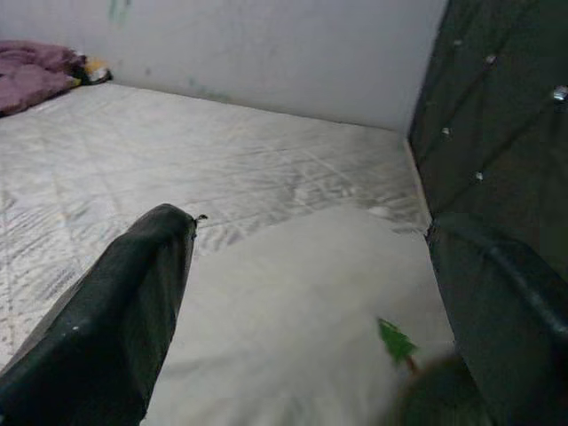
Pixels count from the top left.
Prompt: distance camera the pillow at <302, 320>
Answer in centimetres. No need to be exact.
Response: 35 cm

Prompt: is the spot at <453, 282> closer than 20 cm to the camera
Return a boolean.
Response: true

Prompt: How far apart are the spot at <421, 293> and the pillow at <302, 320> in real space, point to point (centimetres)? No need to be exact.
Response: 15 cm

